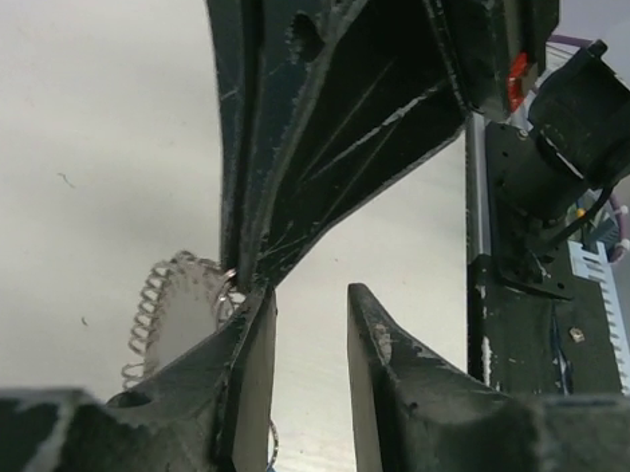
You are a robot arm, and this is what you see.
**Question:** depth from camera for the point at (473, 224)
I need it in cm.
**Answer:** The camera is 45.2 cm from the point at (473, 224).

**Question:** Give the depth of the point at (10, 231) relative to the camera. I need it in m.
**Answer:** The camera is 0.331 m from the point at (10, 231).

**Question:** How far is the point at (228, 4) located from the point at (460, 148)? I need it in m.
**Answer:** ~0.434 m

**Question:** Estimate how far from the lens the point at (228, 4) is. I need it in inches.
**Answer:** 4.2 in.

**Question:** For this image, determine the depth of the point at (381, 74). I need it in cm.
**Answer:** Depth: 13.0 cm.

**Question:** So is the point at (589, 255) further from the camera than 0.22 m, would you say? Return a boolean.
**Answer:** True

